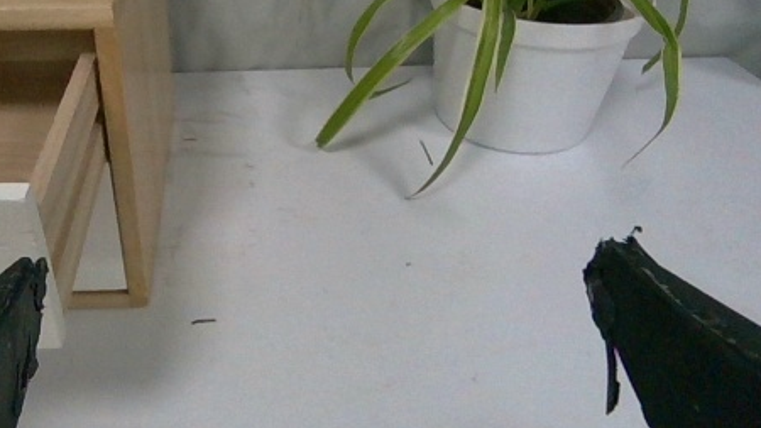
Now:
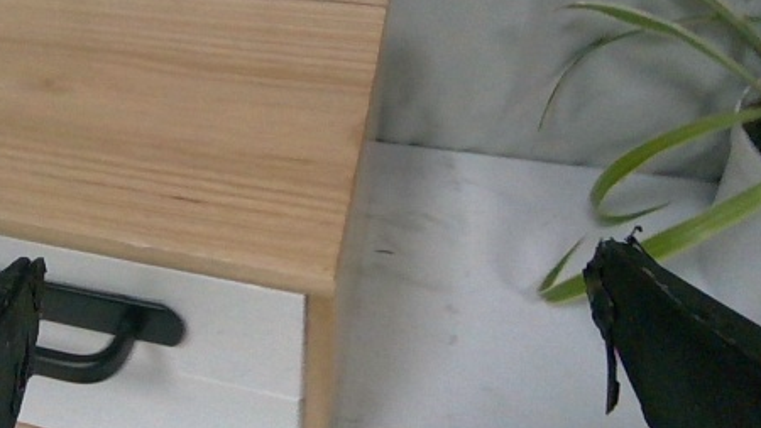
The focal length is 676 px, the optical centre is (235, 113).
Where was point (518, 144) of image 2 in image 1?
[290, 53]
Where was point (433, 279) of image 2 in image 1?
[232, 151]
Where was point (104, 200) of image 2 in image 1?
out of view
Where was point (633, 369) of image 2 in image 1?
on the gripper
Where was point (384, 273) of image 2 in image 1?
[190, 153]
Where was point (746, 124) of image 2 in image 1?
out of view
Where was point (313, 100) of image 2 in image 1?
out of view
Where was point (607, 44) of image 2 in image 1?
out of view
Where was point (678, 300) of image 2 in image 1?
on the gripper
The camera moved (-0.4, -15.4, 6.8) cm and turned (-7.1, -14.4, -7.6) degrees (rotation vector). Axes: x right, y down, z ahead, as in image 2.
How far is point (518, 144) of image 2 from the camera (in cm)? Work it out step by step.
Same point in image 1: (290, 53)
Lens distortion: small
With the camera's turn undone = (290, 53) rotated by (7.1, 14.4, 7.6) degrees = (485, -19)
Disparity in y = -19 - 144 = -163 px
Pixels from centre = -19 - 113 = -132 px
Depth = (focal length * move down - pixels from centre * move ahead) / disparity = (676 * (-15.4) - (-132) * 6.8) / (-163) = (-10410.4 - (-897.6)) / (-163) = -9512.8 / (-163) = 58.4 cm
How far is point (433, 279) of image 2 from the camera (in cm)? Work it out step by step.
Same point in image 1: (232, 151)
Lens distortion: small
With the camera's turn undone = (232, 151) rotated by (7.1, 14.4, 7.6) degrees = (406, 78)
Disparity in y = 78 - 279 = -201 px
Pixels from centre = 78 - 113 = -35 px
Depth = (focal length * move down - pixels from centre * move ahead) / disparity = (676 * (-15.4) - (-35) * 6.8) / (-201) = (-10410.4 - (-238)) / (-201) = -10172.4 / (-201) = 50.6 cm
